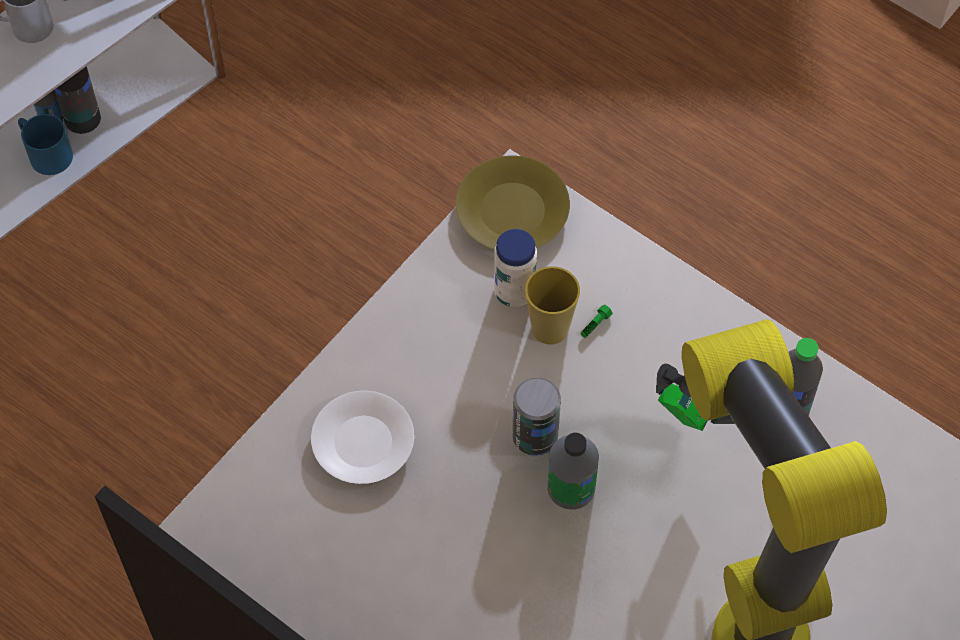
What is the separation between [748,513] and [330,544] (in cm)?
58.9

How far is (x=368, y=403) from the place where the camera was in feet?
9.529

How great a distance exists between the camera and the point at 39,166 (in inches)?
162.90

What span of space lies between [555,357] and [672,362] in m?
0.172

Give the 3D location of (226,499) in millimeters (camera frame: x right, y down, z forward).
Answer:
(-358, 254, 2845)

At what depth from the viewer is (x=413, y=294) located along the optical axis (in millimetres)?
3007

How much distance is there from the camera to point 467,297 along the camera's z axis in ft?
9.856

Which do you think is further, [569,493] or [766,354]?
[569,493]

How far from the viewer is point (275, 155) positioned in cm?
419.4

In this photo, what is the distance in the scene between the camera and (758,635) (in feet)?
8.336

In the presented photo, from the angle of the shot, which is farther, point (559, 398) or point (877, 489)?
point (559, 398)

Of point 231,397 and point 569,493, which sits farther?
point 231,397

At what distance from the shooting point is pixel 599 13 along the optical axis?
4.373 metres

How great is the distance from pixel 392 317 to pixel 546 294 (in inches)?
9.17

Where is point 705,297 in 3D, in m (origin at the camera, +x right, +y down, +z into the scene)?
(0.336, -0.034, 3.004)

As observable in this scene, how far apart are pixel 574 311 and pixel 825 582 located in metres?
0.588

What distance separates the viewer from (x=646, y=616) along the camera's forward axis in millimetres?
2760
